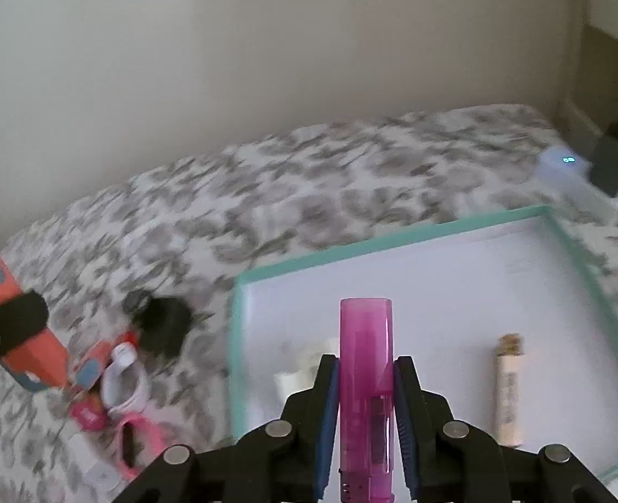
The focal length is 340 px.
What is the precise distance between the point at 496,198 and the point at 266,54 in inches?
15.07

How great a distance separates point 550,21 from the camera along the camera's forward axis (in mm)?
339

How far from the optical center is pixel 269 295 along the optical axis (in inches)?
11.89

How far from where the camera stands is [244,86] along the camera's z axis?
19.04 inches

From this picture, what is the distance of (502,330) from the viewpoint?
22.3cm

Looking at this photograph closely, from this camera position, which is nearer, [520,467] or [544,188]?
[520,467]

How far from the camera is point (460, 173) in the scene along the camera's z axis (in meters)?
0.35

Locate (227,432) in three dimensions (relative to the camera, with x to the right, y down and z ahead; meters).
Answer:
(-0.069, 0.140, 0.234)

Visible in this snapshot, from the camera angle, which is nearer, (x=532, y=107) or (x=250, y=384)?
(x=250, y=384)

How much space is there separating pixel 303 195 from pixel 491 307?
0.24 meters

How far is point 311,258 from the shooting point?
11.29 inches

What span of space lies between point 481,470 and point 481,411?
17.2 centimetres

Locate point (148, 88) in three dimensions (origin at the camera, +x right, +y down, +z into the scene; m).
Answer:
(-0.281, -0.276, 0.478)

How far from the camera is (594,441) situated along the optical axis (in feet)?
0.47

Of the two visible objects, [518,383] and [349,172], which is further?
[349,172]

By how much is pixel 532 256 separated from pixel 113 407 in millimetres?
405

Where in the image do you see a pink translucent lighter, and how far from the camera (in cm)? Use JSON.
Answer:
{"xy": [365, 384], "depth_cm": 10.7}

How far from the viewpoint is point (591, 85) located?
36.0cm
